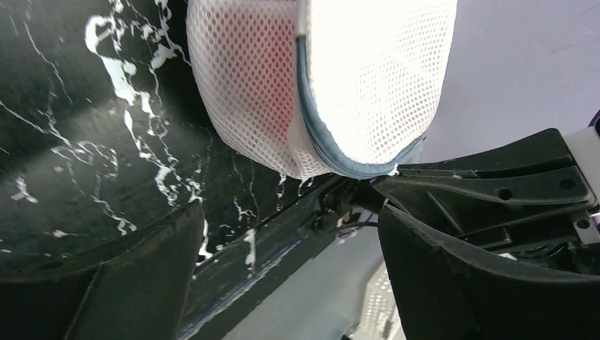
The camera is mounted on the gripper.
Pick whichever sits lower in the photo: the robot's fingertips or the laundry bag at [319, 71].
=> In the photo, the robot's fingertips appear lower than the laundry bag at [319, 71].
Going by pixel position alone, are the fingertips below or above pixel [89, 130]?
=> The fingertips appear below pixel [89, 130] in the image.
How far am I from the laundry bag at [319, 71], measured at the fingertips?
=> 67 mm from the fingertips.
